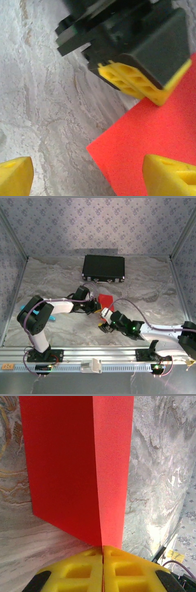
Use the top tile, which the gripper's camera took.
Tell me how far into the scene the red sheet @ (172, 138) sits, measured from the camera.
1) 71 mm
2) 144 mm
2)
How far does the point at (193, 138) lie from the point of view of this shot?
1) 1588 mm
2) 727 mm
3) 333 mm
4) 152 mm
4)
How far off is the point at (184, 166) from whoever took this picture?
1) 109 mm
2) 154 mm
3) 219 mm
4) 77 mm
4)
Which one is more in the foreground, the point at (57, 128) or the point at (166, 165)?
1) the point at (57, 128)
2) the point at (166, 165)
2)
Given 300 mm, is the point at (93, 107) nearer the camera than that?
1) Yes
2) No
1)
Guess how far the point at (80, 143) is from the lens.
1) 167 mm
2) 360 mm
1)
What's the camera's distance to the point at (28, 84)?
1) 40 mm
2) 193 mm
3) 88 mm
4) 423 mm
2)
